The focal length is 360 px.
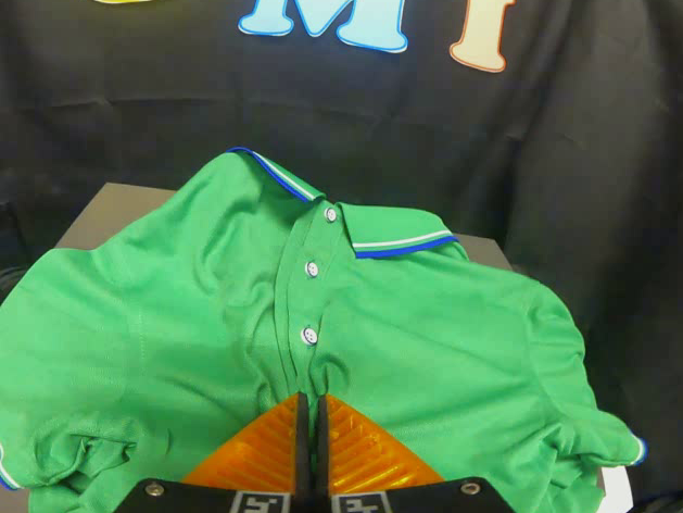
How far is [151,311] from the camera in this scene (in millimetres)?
175

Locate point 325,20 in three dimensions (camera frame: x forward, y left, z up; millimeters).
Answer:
(581, 24, 560)

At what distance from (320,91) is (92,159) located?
55.4cm

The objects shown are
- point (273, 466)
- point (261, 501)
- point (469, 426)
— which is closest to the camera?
point (261, 501)

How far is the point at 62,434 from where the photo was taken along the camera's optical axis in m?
0.101

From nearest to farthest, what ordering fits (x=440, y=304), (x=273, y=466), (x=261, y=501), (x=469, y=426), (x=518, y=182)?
(x=261, y=501) → (x=273, y=466) → (x=469, y=426) → (x=440, y=304) → (x=518, y=182)

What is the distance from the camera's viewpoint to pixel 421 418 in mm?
154

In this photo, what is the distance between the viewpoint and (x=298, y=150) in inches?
30.32

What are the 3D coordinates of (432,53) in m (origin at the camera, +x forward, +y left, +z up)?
(0.659, -0.213, 0.519)

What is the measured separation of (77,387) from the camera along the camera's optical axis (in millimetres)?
126

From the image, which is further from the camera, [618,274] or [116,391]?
[618,274]

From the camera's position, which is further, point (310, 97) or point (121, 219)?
point (310, 97)

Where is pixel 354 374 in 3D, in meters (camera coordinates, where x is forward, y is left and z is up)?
(0.171, -0.007, -0.068)

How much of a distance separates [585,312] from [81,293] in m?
0.954

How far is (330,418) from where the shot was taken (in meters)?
0.119

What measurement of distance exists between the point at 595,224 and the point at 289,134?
0.760 meters

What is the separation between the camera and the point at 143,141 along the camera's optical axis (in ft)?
2.195

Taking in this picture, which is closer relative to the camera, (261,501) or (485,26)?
(261,501)

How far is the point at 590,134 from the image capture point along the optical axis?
65.8 cm

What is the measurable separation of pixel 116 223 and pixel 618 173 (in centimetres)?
93.0

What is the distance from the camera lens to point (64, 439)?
3.93 inches

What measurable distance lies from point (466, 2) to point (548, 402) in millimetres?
881

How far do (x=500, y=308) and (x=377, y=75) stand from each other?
669 mm
